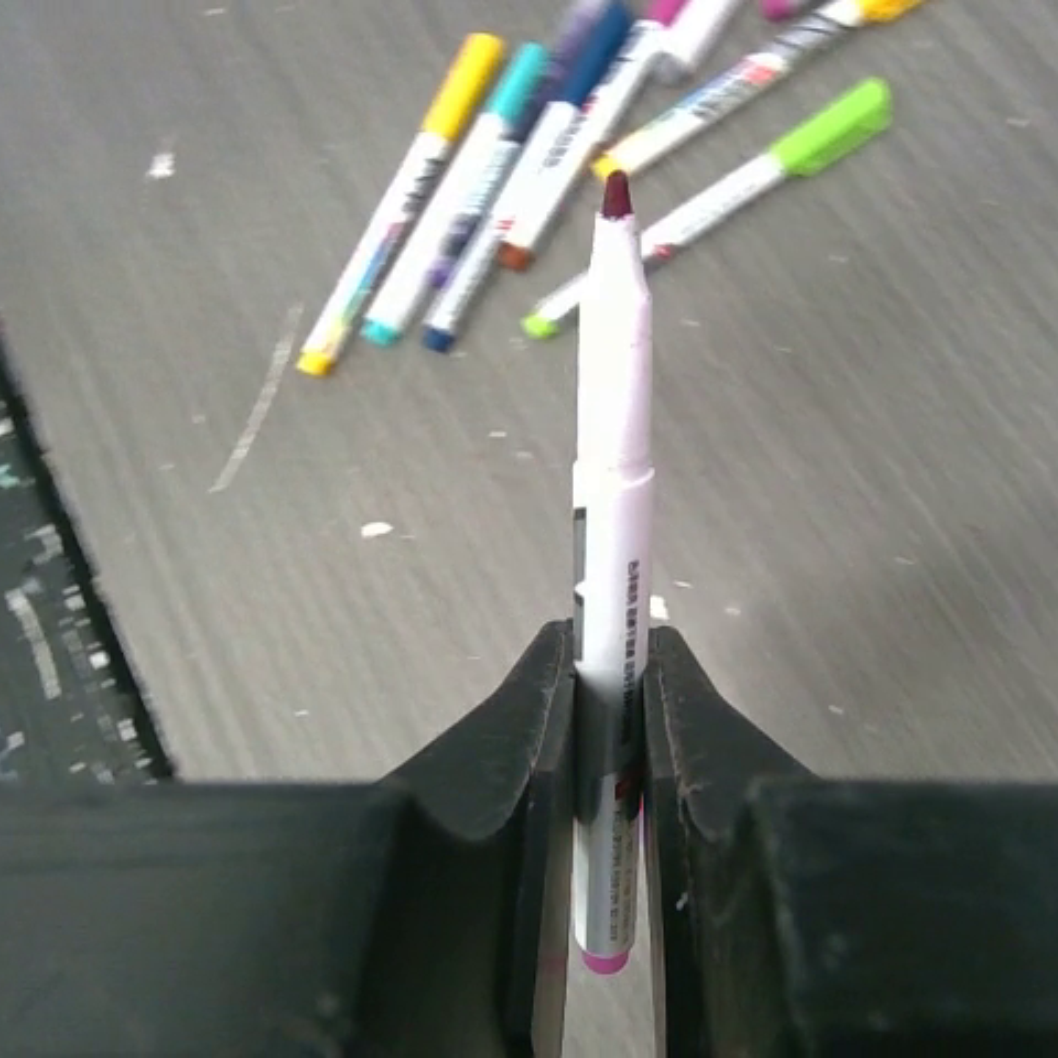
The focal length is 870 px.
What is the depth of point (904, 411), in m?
0.277
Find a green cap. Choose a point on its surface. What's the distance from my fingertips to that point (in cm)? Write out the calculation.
Where the fingertips would meet: at (610, 642), depth ≈ 14.9 cm
Green cap: at (862, 111), depth ≈ 28.1 cm
Ahead = object depth - fingertip depth = 28.1 - 14.9 = 13.2 cm
Right of the fingertips ≈ 8.1 cm
Down from the fingertips ≈ -15.8 cm
Total distance = √(ahead² + right² + down²) = √(13.2² + 8.1² + (-15.8)²) = 22.1 cm
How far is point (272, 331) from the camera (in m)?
0.338
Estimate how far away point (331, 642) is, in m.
0.317
